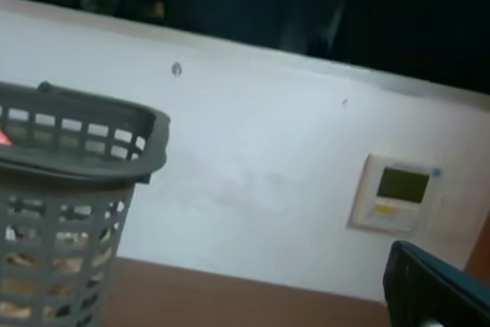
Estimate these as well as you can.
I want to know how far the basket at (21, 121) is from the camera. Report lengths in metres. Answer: 0.540 metres
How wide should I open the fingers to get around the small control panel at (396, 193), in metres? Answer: 0.126 metres
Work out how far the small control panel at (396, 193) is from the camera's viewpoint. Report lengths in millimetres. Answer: 659 millimetres
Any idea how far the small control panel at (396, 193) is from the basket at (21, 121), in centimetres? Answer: 59.5 centimetres
